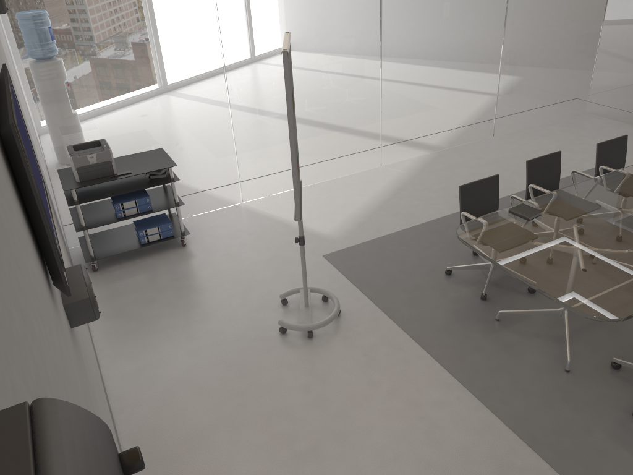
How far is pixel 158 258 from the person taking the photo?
5255 mm

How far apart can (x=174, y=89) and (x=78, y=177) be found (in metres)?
1.29

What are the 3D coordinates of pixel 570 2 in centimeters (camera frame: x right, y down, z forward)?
(339, -314, 731)

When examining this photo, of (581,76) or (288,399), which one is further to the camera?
(581,76)

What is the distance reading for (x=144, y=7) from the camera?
4.93 metres

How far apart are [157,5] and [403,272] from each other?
129 inches

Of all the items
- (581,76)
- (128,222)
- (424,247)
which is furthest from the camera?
(581,76)

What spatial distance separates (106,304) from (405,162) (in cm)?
408

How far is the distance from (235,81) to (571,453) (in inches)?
173

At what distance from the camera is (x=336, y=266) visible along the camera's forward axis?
4959 mm

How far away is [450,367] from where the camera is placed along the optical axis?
3.76 m

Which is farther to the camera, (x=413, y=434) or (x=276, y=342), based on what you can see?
(x=276, y=342)

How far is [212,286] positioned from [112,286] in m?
0.91

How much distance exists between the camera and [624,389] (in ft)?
11.5

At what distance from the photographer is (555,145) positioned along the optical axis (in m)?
7.27

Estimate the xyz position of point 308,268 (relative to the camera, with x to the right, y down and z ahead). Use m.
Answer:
(-0.08, 0.28, 4.96)

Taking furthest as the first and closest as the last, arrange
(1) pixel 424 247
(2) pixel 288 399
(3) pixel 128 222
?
(3) pixel 128 222 → (1) pixel 424 247 → (2) pixel 288 399

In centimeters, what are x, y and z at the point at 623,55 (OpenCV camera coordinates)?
(426, -252, 760)

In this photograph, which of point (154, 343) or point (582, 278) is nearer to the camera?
point (582, 278)

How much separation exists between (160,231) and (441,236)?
2.71 metres

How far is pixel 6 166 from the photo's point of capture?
5.17 ft

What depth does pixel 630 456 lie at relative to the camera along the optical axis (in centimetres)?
307

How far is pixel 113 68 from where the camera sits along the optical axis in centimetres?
502
